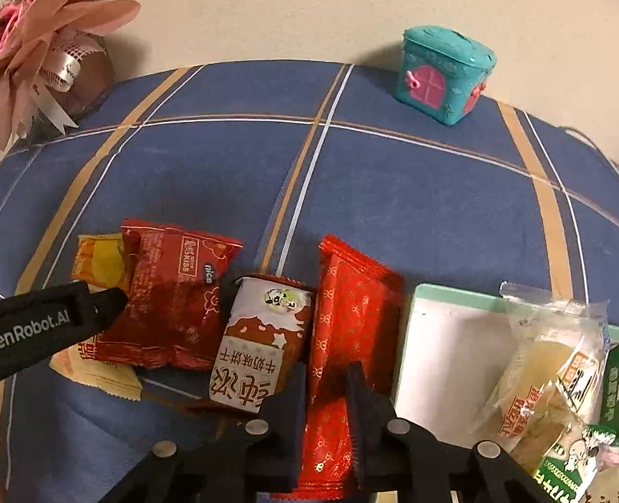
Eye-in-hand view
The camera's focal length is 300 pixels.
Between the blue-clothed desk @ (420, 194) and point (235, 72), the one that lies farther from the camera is point (235, 72).
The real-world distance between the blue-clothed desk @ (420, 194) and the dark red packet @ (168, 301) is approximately 175mm.
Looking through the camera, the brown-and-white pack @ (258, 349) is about 126mm away.
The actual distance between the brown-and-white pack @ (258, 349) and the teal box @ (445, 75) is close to 264mm.
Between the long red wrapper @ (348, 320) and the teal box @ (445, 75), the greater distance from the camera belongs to the teal box.
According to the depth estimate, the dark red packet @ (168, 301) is 129mm from the camera.
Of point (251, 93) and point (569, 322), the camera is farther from point (251, 93).
